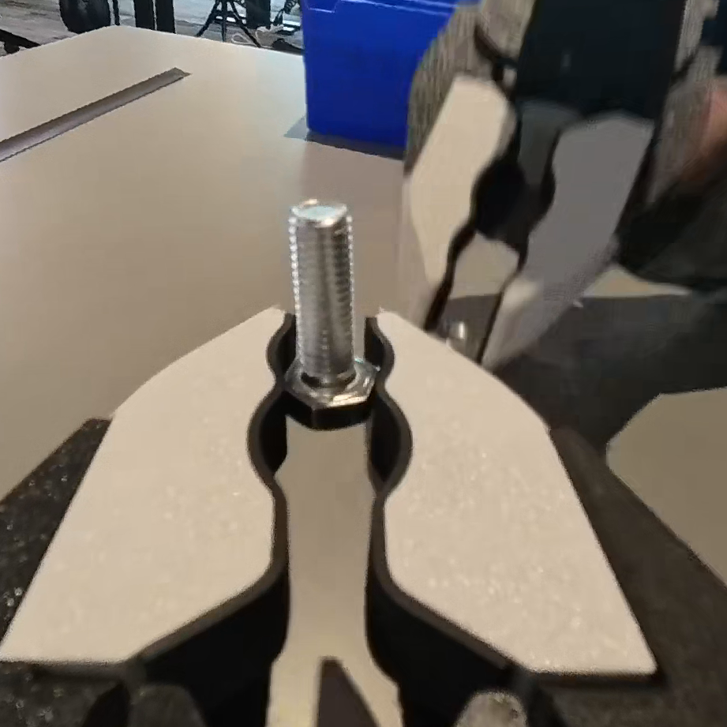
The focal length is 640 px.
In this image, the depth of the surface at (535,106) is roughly 22.8 cm.
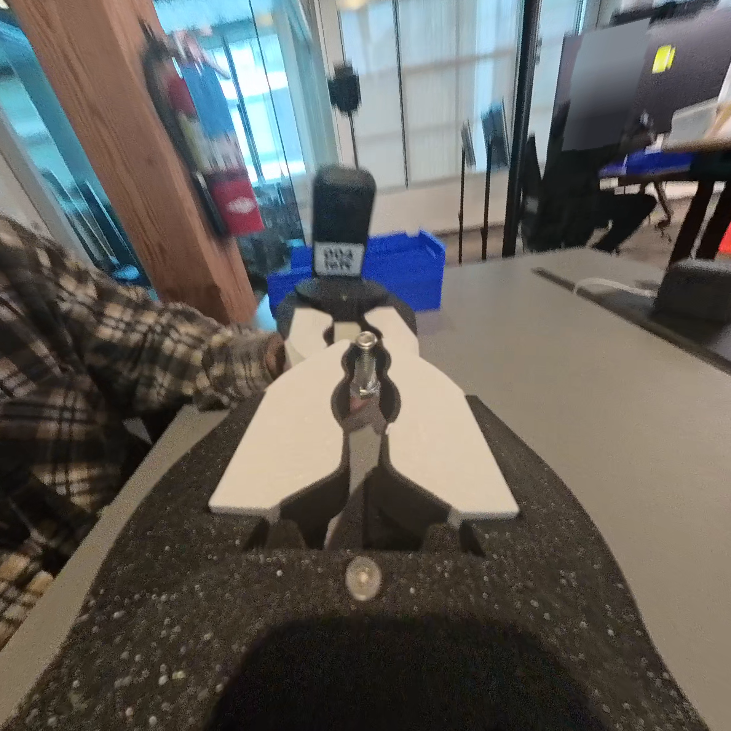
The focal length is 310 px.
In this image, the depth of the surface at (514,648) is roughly 4.2 cm.
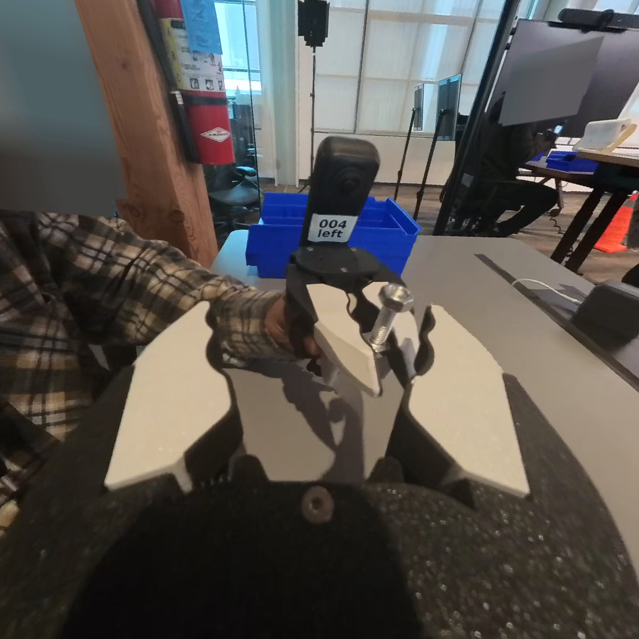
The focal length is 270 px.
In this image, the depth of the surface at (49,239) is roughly 29.4 cm.
